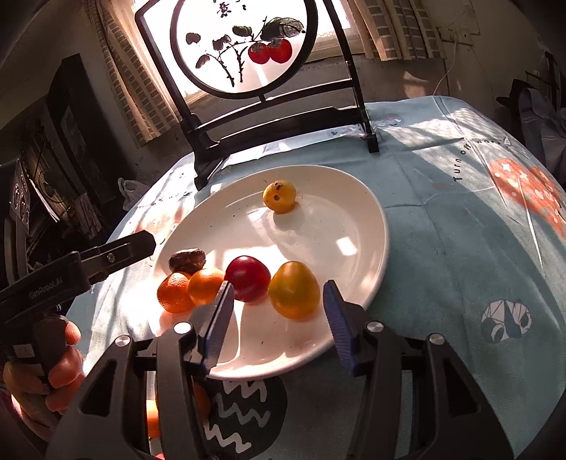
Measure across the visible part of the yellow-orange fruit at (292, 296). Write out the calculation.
Real size ≈ 3.6 cm
Opposite edges: (281, 315), (309, 269)
Size in the image = √((309 - 281)² + (315 - 269)²) = 54 px
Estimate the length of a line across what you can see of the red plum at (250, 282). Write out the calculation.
Real size ≈ 3.8 cm
Opposite edges: (236, 257), (260, 298)
Size in the image = √((260 - 236)² + (298 - 257)²) = 48 px
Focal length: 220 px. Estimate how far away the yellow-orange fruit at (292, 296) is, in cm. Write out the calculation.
Depth = focal length × real size / size in the image = 220 × 3.6 / 54 = 14.7 cm
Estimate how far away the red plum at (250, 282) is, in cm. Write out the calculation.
Depth = focal length × real size / size in the image = 220 × 3.8 / 48 = 17.4 cm
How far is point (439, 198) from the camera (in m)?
0.183
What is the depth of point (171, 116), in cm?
93.5
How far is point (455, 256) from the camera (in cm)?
13.6
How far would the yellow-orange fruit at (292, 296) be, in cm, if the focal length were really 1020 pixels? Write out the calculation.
Depth = focal length × real size / size in the image = 1020 × 3.6 / 54 = 68.0 cm
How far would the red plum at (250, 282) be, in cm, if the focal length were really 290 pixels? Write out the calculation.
Depth = focal length × real size / size in the image = 290 × 3.8 / 48 = 23.0 cm
